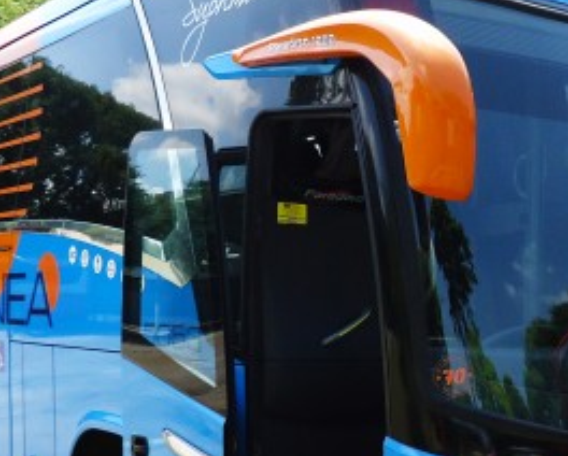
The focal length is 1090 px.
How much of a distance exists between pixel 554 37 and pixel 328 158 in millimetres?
1082

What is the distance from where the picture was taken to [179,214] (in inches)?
193

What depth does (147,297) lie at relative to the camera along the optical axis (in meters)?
5.15

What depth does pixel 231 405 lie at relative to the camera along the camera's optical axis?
4.48 meters

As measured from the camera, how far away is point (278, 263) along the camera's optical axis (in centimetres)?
479

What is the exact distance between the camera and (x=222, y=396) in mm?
4501

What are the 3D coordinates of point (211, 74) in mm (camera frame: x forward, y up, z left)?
(4902, 674, 311)

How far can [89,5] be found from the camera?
6347 mm

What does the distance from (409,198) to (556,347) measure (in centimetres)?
75

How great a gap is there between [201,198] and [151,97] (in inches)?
33.8

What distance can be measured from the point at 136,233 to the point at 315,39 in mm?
1733

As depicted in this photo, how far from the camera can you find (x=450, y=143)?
3196 millimetres

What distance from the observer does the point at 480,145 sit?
13.3 ft

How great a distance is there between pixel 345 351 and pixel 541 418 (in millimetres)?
1349

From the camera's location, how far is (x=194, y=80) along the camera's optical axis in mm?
5060

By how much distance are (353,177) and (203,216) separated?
0.68 metres

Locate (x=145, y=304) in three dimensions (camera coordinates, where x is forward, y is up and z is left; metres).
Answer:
(5.16, -0.36, 0.64)

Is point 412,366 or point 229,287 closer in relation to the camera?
point 412,366

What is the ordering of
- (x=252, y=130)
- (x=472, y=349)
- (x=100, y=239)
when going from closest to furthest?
1. (x=472, y=349)
2. (x=252, y=130)
3. (x=100, y=239)

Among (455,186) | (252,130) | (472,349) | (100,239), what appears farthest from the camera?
(100,239)

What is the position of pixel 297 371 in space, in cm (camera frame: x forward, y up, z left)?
(480, -63, -6)

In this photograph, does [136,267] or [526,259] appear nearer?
[526,259]

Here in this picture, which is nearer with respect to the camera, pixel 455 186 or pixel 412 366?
pixel 455 186
